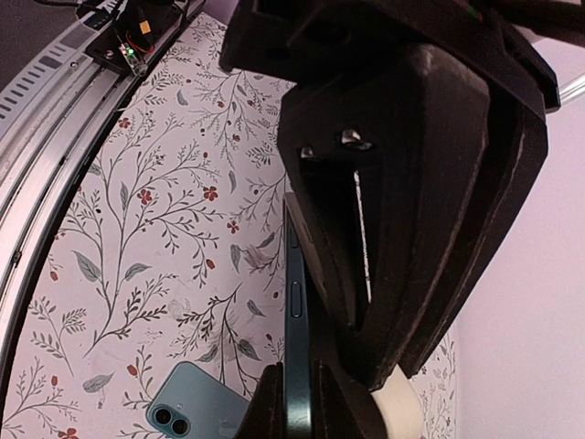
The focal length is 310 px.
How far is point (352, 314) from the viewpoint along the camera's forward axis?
0.077m

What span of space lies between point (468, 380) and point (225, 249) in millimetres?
577

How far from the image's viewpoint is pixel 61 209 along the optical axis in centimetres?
22.9

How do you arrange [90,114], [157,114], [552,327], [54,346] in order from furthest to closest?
1. [552,327]
2. [157,114]
3. [90,114]
4. [54,346]

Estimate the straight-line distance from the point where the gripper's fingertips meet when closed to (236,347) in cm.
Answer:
22.0

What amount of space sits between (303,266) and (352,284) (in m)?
0.035

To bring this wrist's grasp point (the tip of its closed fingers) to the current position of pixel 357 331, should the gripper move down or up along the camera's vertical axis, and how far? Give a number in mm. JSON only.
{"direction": "up", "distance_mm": 23}

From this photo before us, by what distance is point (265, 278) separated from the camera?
1.136ft

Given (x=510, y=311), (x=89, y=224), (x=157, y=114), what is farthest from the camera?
(x=510, y=311)

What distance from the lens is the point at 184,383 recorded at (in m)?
0.238

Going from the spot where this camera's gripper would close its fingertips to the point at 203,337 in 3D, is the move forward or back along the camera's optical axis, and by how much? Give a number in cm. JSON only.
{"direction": "forward", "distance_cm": 18.0}

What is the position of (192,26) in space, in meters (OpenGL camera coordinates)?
(-0.168, 0.315, -0.431)

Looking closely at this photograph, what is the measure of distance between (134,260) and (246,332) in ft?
0.437

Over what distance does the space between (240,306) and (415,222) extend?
0.938ft

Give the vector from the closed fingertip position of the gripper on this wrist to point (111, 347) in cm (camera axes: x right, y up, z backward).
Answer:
(-15.5, -5.8, -12.3)

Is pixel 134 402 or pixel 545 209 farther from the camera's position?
pixel 545 209

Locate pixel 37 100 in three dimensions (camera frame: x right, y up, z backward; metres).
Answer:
(-0.270, 0.123, -0.235)

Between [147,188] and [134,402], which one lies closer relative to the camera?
[134,402]

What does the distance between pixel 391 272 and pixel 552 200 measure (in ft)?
2.358

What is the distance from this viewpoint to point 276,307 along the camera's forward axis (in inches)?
13.36

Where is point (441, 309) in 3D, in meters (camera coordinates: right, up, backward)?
(0.037, -0.023, -0.070)

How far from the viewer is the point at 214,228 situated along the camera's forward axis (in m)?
0.329

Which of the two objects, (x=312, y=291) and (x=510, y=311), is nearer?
(x=312, y=291)

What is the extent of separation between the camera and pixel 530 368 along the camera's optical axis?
1.423 ft

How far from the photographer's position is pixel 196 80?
0.393 m

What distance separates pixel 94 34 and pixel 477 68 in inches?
17.70

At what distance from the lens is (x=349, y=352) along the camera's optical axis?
3.05 inches
